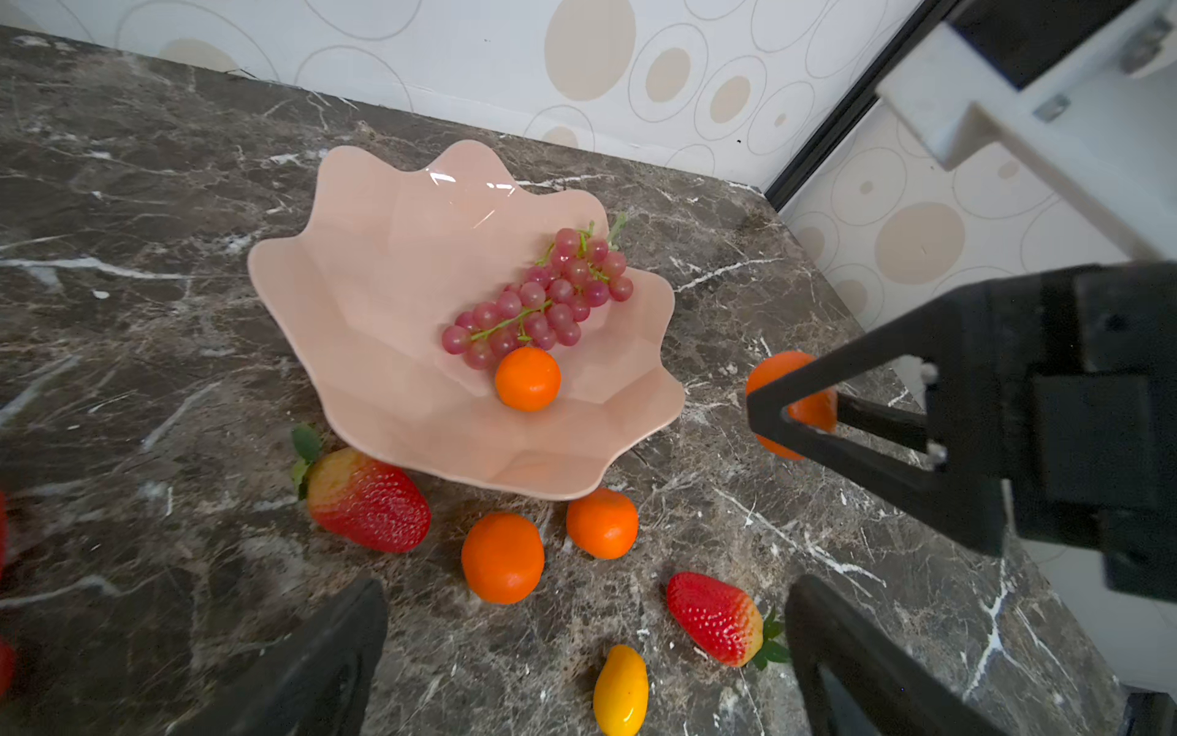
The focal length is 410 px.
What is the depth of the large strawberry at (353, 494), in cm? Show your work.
True size ≈ 7.1 cm
Edge pixels: (294, 466), (428, 529)
Apparent size = √((428 - 294)² + (529 - 466)²) = 148 px
Distance from the camera = focal length × true size / apparent size = 410 × 7.1 / 148 = 19.7 cm
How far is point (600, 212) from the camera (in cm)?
33.5
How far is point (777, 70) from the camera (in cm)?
54.7
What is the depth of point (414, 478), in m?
0.236
